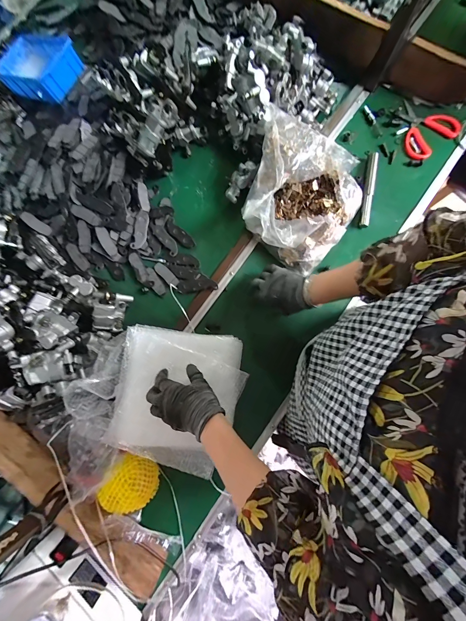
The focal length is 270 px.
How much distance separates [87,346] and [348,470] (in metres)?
0.536

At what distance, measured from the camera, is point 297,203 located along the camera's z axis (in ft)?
1.865

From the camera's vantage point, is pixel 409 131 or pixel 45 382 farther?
pixel 409 131

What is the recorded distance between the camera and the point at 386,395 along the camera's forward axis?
223 millimetres

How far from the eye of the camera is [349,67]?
0.645 m

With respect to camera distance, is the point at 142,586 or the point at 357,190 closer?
the point at 142,586

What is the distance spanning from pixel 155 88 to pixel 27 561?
0.928m

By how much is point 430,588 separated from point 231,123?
2.442 feet

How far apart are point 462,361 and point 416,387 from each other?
36mm

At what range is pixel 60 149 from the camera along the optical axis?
1.933 feet

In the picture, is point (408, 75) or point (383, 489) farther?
point (408, 75)

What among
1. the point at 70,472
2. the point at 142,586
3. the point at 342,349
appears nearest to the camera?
the point at 342,349

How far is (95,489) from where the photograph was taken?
1.509 feet

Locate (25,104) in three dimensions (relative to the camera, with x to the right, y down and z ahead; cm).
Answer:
(-56.4, -55.9, 72.3)

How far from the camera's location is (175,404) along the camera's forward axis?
417 mm

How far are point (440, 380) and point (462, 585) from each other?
114 millimetres

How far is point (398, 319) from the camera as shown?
9.63 inches

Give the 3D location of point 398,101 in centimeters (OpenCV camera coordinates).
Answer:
(41.5, -52.4, 66.6)

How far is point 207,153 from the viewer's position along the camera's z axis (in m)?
0.675

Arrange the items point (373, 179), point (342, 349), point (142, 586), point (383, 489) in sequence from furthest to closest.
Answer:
1. point (373, 179)
2. point (142, 586)
3. point (342, 349)
4. point (383, 489)

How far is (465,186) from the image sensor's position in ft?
2.663

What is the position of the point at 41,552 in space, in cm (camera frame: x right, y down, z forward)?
(-32.9, 41.7, 45.8)

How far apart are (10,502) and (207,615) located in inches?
21.59
